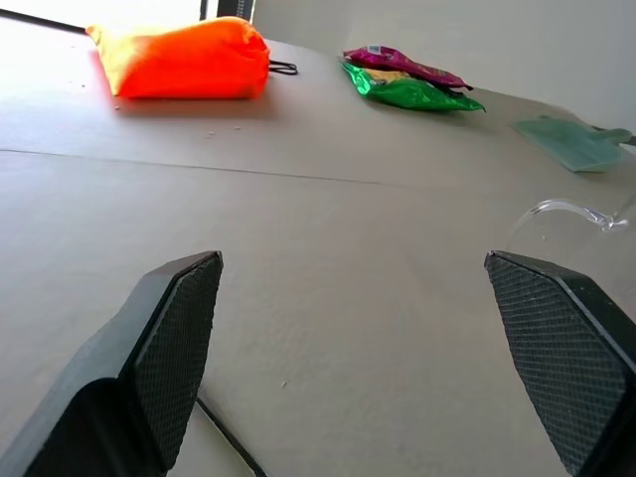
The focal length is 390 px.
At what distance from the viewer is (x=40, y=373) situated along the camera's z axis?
0.146 metres

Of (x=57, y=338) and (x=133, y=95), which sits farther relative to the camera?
(x=133, y=95)

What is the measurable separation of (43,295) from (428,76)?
571 mm

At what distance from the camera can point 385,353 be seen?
0.197m

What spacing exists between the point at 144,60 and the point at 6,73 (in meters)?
0.106

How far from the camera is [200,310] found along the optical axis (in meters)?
0.084

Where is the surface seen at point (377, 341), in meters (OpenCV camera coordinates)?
(0.030, 0.053, 0.202)

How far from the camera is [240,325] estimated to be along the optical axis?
7.37 inches

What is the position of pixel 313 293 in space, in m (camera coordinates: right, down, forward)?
(-0.004, 0.030, 0.216)

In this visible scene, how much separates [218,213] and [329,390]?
0.434ft

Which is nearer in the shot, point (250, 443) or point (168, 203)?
point (250, 443)

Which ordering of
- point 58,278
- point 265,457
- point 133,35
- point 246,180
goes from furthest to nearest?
1. point 133,35
2. point 246,180
3. point 58,278
4. point 265,457

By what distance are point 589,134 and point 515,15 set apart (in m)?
0.353

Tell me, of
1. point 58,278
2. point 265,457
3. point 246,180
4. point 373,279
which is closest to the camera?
point 265,457

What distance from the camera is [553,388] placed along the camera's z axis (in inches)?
2.96

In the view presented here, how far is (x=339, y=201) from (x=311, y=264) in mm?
82

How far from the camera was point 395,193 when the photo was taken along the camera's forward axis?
335mm

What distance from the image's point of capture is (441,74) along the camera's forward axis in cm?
61.0

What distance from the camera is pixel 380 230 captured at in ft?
0.932

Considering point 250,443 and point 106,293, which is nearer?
point 250,443

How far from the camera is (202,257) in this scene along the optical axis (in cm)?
9.2

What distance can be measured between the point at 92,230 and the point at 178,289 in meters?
0.165

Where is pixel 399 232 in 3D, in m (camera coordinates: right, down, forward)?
(0.059, -0.006, 0.289)
